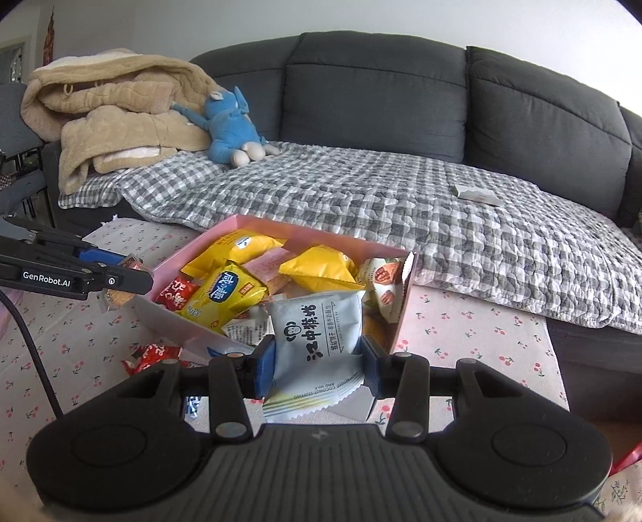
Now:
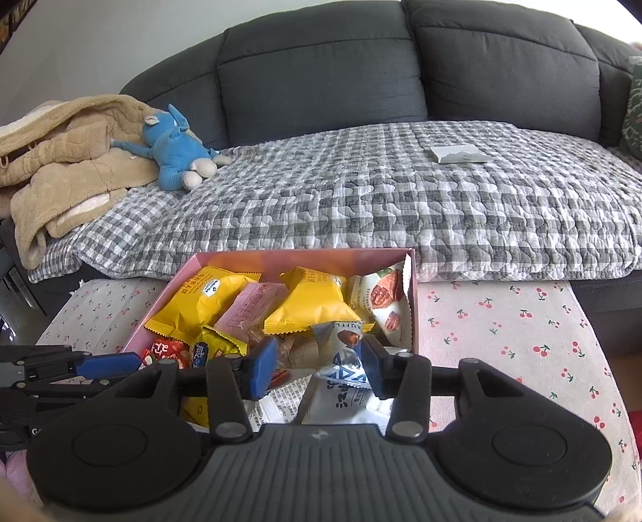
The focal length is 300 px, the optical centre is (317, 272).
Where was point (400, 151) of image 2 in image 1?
[428, 181]
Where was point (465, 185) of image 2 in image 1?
[474, 217]
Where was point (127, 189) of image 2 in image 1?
[177, 150]
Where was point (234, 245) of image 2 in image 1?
[271, 217]
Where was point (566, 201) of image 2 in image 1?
[558, 251]
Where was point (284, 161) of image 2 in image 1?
[326, 164]
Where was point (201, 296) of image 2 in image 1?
[234, 247]
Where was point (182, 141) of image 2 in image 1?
[240, 122]
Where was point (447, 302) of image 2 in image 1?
[435, 305]
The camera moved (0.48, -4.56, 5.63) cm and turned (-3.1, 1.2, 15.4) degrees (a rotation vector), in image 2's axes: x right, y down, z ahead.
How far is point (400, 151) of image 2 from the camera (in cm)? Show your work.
Match in image 1: (428, 181)
Lens distortion: too large to triangulate
Estimated depth ≈ 44.5 cm
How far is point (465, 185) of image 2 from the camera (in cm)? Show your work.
Match in image 1: (474, 217)
Lens distortion: too large to triangulate
Estimated depth ≈ 30.4 cm
